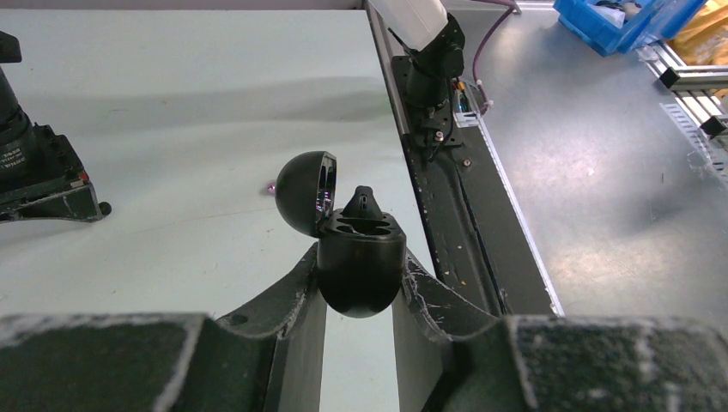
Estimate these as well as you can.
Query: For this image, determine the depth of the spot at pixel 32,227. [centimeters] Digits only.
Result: 40.7
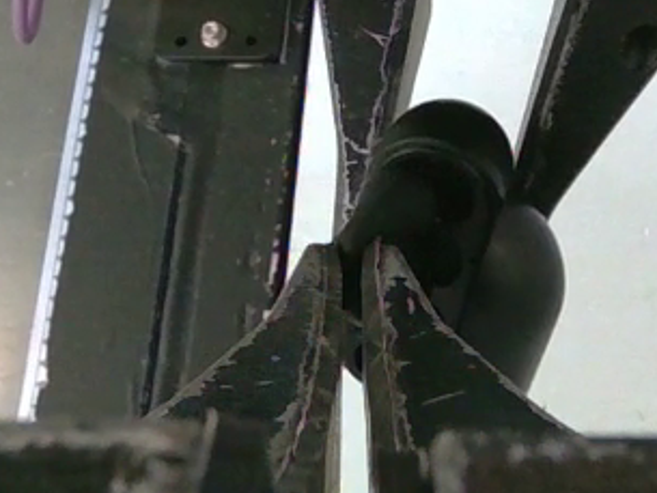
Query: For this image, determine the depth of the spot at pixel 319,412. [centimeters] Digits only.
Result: 8.6
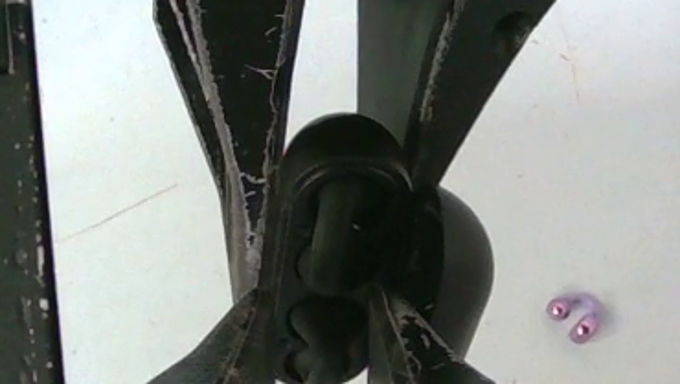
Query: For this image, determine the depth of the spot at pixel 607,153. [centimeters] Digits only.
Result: 46.2
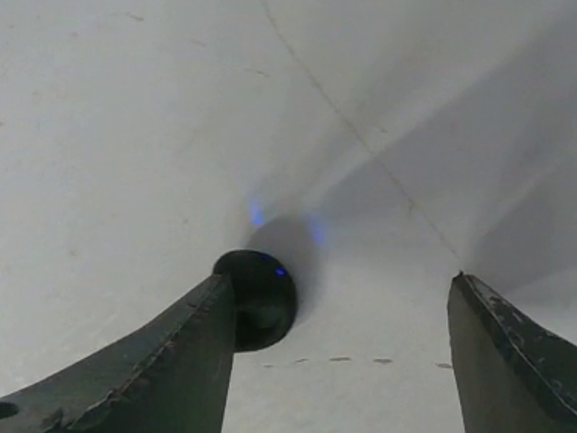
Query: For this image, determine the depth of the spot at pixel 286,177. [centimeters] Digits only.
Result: 15.8
